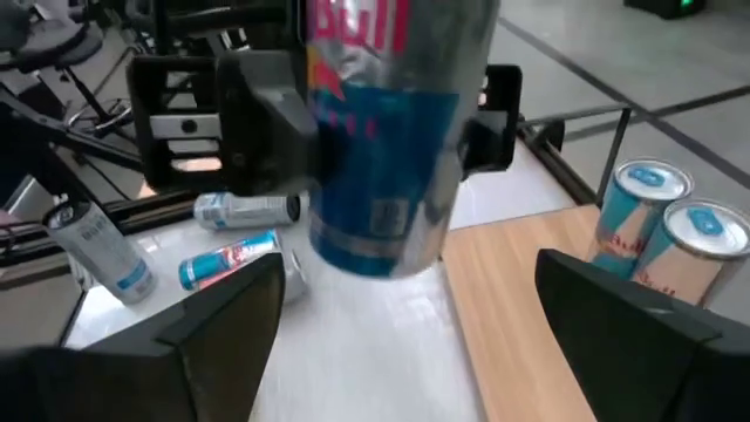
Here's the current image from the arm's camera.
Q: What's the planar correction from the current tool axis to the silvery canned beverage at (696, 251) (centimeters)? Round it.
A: right 21 centimetres, down 6 centimetres
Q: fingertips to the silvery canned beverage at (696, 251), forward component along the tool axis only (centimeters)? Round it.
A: about 13 centimetres
